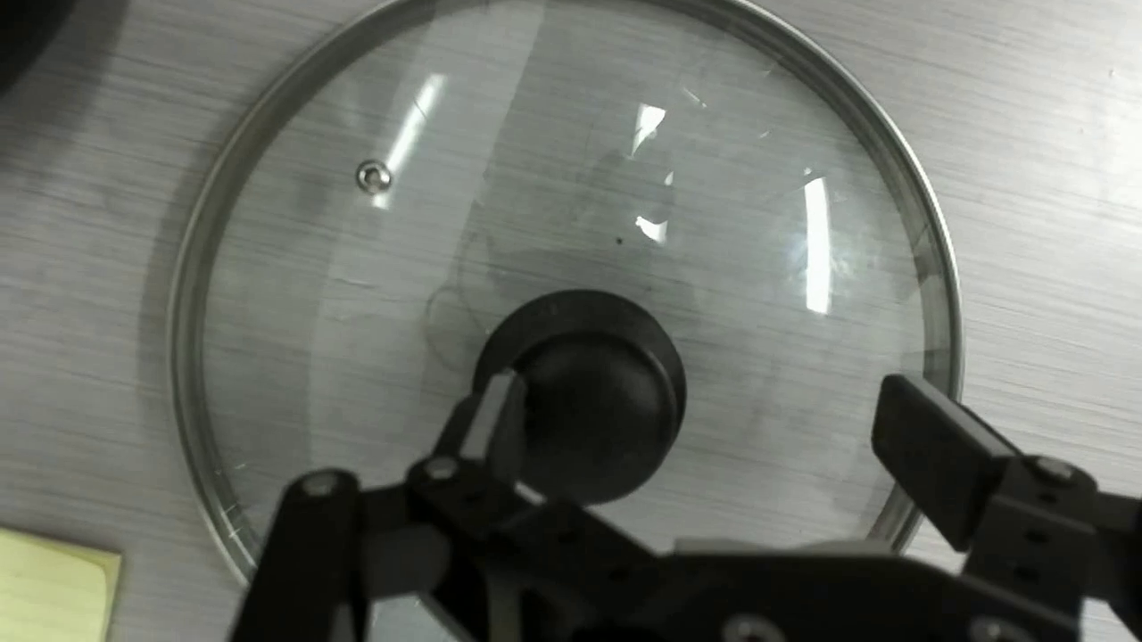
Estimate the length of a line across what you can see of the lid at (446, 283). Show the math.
True span ~ 25.8 cm
Edge pixels: (173, 295), (952, 261)
Apparent span = sqrt((952 - 173)**2 + (295 - 261)**2) = 780 px
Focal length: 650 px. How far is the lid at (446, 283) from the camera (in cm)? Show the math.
Depth = focal length * true span / apparent span = 650 * 25.8 / 780 = 21.5 cm
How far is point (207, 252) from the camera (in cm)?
21.4
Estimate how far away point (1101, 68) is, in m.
0.215
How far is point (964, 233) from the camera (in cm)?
22.1
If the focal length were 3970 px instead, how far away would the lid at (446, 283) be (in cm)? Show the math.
Depth = focal length * true span / apparent span = 3970 * 25.8 / 780 = 131.3 cm
